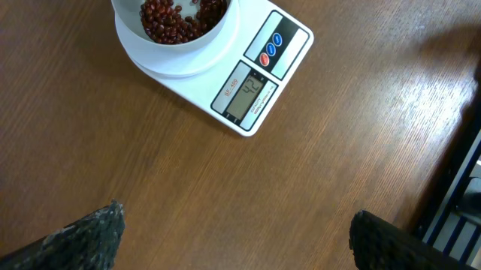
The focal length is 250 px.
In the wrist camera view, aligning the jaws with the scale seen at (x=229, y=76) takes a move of 1.3 centimetres left and 0.8 centimetres up.
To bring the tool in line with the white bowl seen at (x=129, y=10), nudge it left.
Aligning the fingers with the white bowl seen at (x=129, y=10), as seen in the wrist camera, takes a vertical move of 7.8 centimetres up.
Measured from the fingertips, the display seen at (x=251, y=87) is 21.6 centimetres away.
